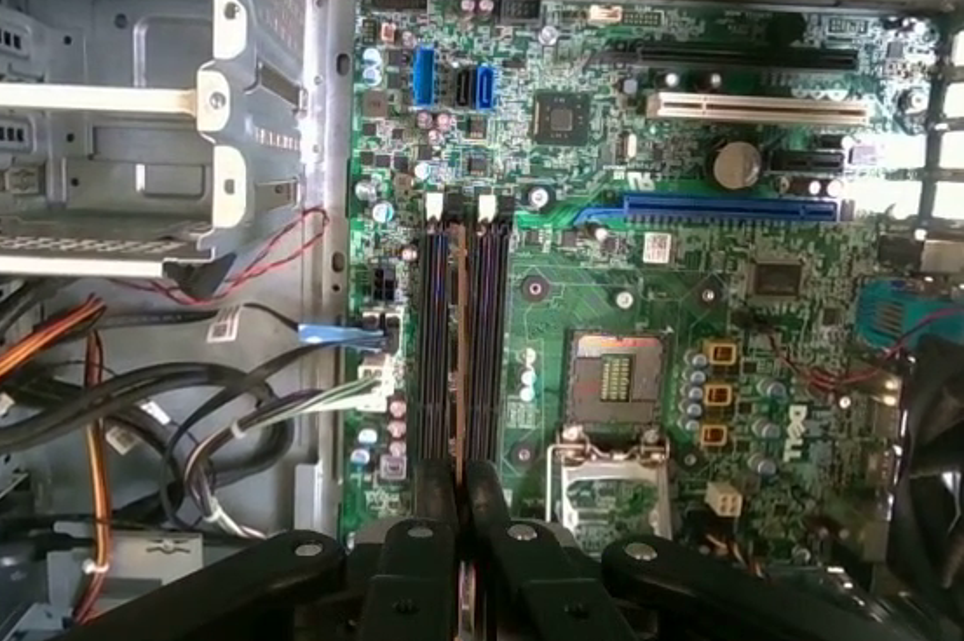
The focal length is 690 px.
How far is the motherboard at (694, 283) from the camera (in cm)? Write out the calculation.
True size: about 22.9 cm
Endpoints: (351, 265), (889, 294)
Apparent size = sqrt((889 - 351)^2 + (294 - 265)^2) = 539 px
Depth = focal length * true size / apparent size = 690 * 22.9 / 539 = 29.3 cm
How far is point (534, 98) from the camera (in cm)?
28.2
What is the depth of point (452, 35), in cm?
27.7
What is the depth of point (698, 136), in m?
0.286
